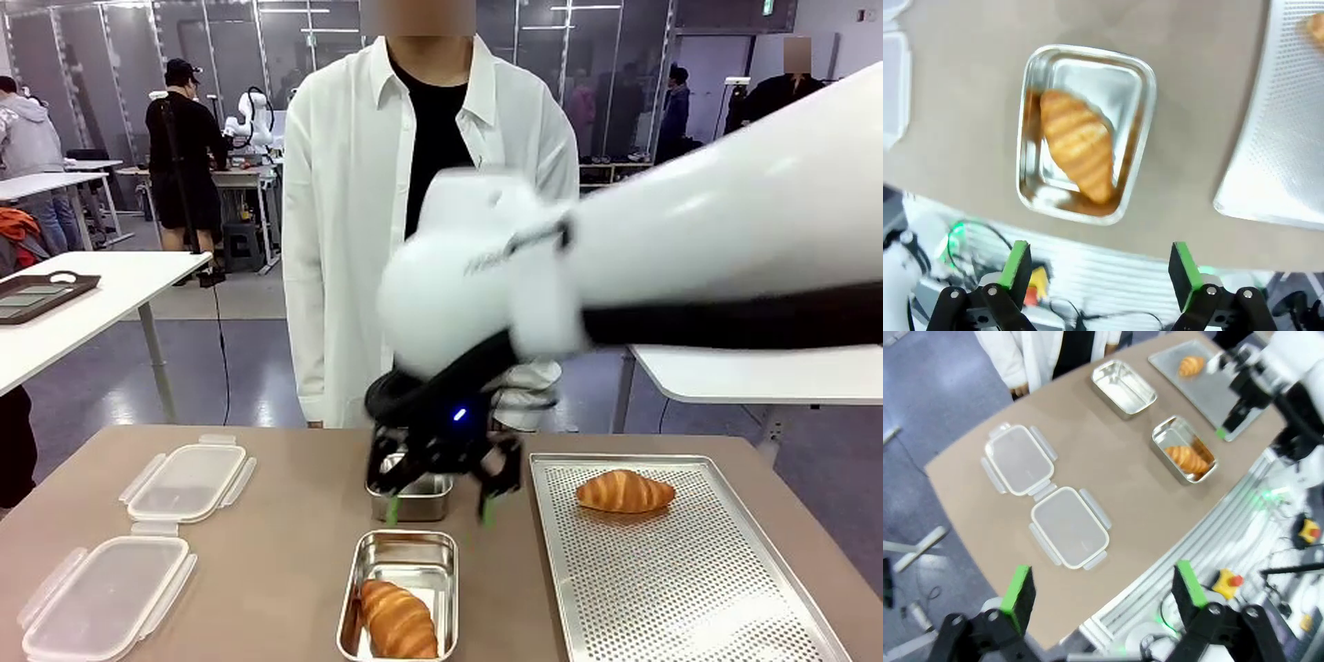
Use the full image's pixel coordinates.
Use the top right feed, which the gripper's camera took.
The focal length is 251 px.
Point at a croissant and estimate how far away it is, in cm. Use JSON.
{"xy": [1079, 144], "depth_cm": 26.2}
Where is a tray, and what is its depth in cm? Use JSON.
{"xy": [1289, 137], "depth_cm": 27.1}
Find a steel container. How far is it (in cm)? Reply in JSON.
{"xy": [1149, 76], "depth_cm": 21.0}
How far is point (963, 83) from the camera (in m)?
0.288
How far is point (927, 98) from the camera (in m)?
0.301
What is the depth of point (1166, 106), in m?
0.279
